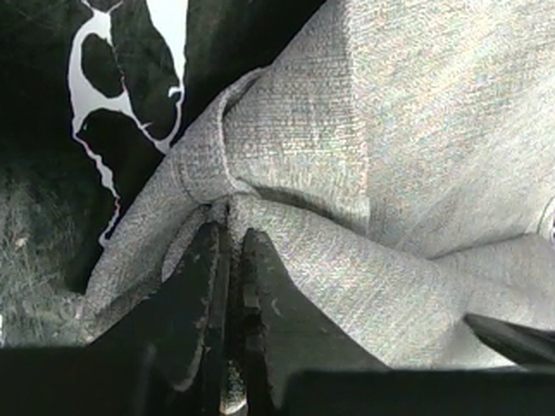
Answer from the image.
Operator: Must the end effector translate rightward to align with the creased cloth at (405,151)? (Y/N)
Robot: Y
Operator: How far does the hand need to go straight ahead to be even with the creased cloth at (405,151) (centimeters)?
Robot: 4.9 cm from the fingertips.
